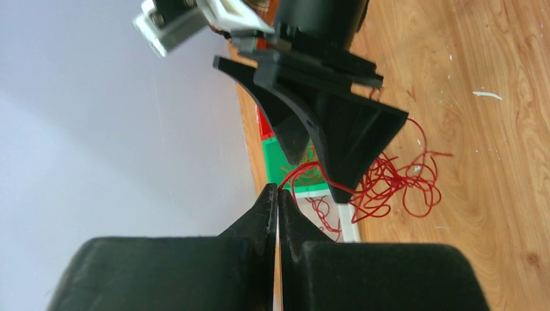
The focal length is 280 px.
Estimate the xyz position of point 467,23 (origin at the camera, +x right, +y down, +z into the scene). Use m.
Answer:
(0.249, -0.179, 0.366)

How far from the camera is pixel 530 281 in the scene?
1.110ft

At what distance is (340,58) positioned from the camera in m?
0.171

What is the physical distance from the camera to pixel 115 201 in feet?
1.983

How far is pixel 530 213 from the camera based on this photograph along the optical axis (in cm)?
33.2

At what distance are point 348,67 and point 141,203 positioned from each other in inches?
23.73

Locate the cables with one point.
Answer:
(389,184)

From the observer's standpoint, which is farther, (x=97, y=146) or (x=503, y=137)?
(x=97, y=146)

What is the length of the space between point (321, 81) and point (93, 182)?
0.617 metres

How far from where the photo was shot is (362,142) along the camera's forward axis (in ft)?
0.596

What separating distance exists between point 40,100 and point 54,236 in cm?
27.5

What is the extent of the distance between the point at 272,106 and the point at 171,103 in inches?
22.12

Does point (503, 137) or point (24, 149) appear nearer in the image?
point (503, 137)

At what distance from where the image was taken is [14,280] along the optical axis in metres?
0.489

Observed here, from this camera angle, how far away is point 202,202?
2.353ft

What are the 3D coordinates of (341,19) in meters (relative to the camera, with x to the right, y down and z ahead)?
(0.038, -0.085, 0.171)

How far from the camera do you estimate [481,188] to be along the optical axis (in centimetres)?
37.0

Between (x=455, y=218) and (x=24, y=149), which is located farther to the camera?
(x=24, y=149)
